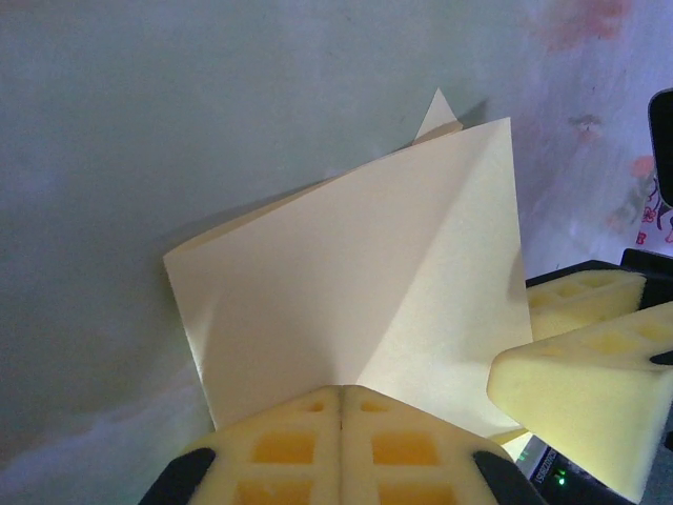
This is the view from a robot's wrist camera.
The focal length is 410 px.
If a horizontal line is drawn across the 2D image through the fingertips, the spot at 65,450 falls below it.
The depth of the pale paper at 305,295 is 7.7 cm.
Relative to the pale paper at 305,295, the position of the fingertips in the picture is lower.
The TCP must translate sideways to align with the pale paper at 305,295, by 0.7 cm left.
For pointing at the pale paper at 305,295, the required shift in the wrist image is up.
